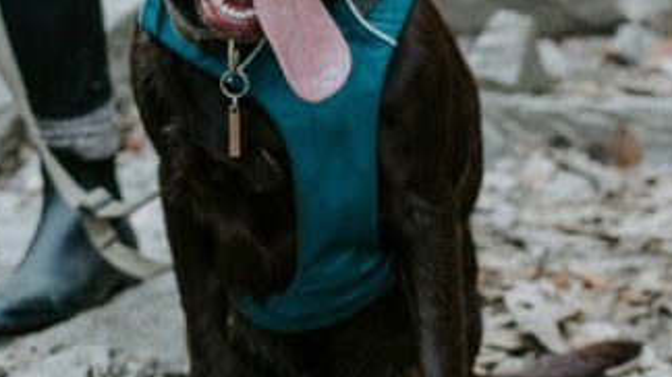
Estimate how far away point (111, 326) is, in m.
3.096
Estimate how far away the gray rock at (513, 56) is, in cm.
493.0
